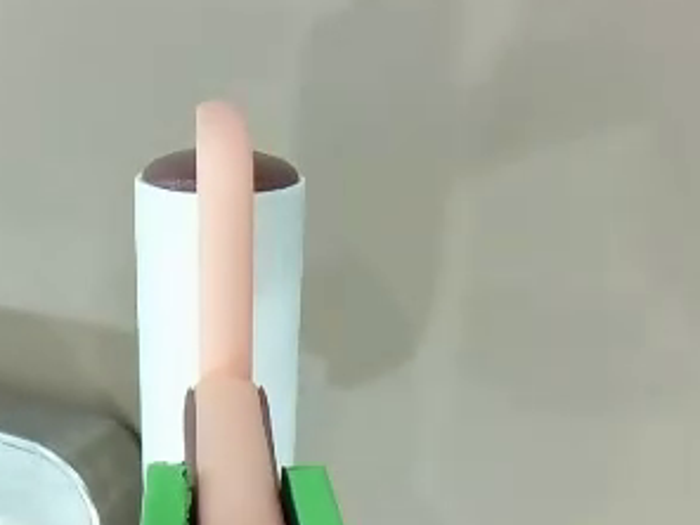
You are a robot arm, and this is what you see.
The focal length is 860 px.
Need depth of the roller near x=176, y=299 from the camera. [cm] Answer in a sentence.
The roller near x=176, y=299 appears at a camera distance of 19.3 cm.
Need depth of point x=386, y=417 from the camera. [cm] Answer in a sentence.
Point x=386, y=417 appears at a camera distance of 31.0 cm.
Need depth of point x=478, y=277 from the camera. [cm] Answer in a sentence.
Point x=478, y=277 appears at a camera distance of 28.9 cm.
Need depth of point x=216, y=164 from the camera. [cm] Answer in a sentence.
Point x=216, y=164 appears at a camera distance of 17.5 cm.
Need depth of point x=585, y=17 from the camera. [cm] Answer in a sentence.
Point x=585, y=17 appears at a camera distance of 25.9 cm.
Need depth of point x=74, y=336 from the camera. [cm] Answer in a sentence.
Point x=74, y=336 appears at a camera distance of 33.9 cm.
